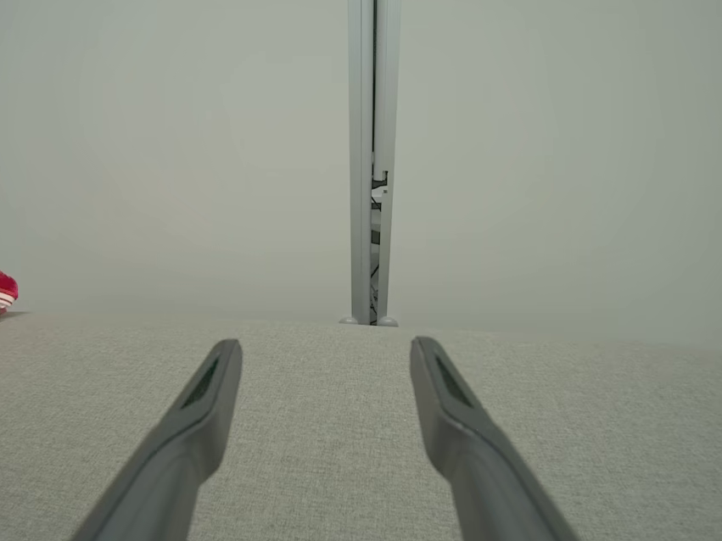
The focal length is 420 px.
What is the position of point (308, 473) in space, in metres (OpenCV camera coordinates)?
(-0.032, 0.124, 0.252)

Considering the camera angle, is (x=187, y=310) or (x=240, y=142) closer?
(x=240, y=142)

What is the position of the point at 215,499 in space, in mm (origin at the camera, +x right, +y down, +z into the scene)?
(-83, 132, 230)

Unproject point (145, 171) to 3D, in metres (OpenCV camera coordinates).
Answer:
(-0.365, -0.168, 0.682)

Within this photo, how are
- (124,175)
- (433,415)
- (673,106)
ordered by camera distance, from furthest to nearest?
1. (124,175)
2. (673,106)
3. (433,415)

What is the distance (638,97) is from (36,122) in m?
0.931

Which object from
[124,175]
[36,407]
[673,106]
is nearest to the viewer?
[36,407]

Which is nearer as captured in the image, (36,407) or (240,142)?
(36,407)

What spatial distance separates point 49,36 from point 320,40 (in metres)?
0.437

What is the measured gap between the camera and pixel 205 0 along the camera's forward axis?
0.589m

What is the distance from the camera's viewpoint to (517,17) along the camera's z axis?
0.578 m

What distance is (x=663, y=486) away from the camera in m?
0.261

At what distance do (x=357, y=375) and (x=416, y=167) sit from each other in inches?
15.56

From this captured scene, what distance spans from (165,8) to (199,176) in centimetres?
24.9

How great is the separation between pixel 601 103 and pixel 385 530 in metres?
0.617

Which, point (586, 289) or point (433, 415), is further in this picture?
point (586, 289)

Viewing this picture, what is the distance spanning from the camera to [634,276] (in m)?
0.684

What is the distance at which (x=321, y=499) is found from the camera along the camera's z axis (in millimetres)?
234

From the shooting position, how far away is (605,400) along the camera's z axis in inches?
13.74

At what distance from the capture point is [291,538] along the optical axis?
210mm

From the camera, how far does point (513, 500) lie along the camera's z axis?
66mm

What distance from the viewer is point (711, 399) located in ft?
1.184

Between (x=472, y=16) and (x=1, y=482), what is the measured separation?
69.6cm
